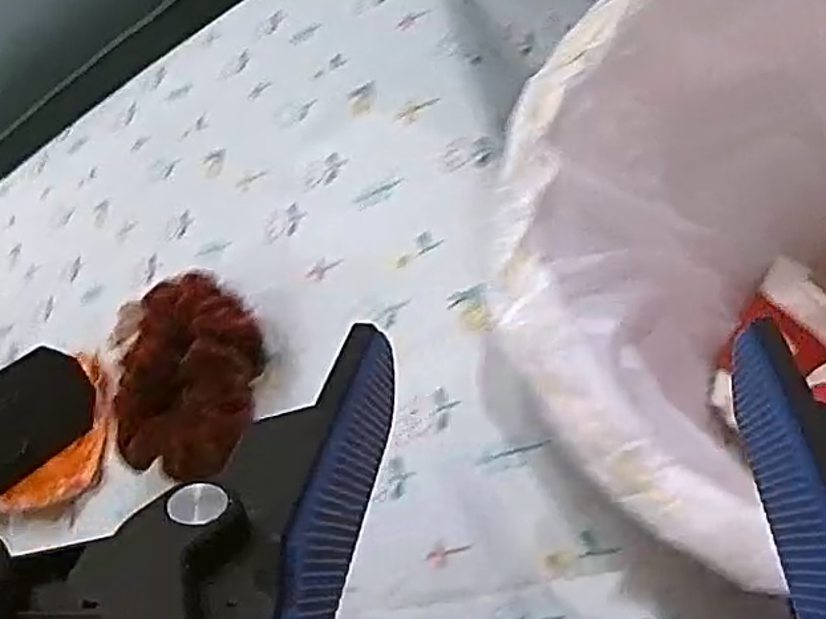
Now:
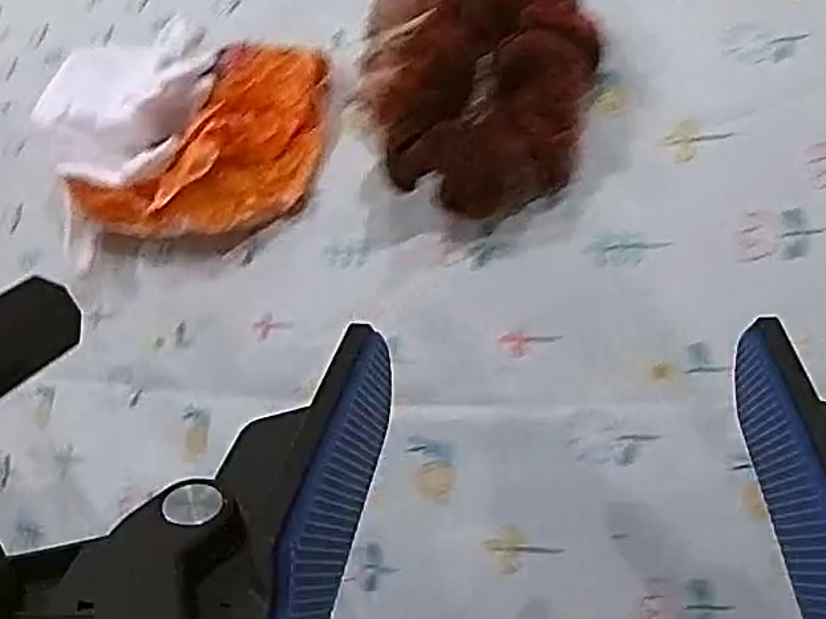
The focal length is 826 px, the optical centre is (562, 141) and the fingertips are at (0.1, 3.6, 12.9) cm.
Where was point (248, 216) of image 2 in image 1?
[62, 492]
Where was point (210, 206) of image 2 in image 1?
[35, 487]
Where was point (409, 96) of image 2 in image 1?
[126, 402]
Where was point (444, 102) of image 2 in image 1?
[147, 404]
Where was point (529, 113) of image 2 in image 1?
[207, 405]
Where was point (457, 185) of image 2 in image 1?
[170, 464]
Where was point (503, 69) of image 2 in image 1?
[187, 372]
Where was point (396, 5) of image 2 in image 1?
[128, 321]
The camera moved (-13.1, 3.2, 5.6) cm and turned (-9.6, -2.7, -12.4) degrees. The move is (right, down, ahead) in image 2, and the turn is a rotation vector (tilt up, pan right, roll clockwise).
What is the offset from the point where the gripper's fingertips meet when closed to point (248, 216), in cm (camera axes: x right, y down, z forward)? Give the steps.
Match in image 1: (62, 492)
Lens distortion: too large to triangulate
Estimated depth ≈ 28.8 cm
Right of the camera ≈ -11.6 cm
Down from the camera ≈ 2.8 cm
From the fingertips = (right, down, depth) - fingertips = (-11.6, 2.8, 28.8) - (0.1, 3.6, 12.9) = (-11.7, -0.8, 15.9) cm
Would closing now pinch that exact spot? no
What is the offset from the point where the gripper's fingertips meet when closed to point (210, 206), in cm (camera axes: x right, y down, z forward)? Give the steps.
Match in image 1: (35, 487)
Lens distortion: too large to triangulate
Estimated depth ≈ 28.8 cm
Right of the camera ≈ -13.1 cm
Down from the camera ≈ 2.4 cm
From the fingertips = (right, down, depth) - fingertips = (-13.1, 2.4, 28.8) - (0.1, 3.6, 12.9) = (-13.2, -1.2, 15.9) cm
Would closing now pinch that exact spot? no
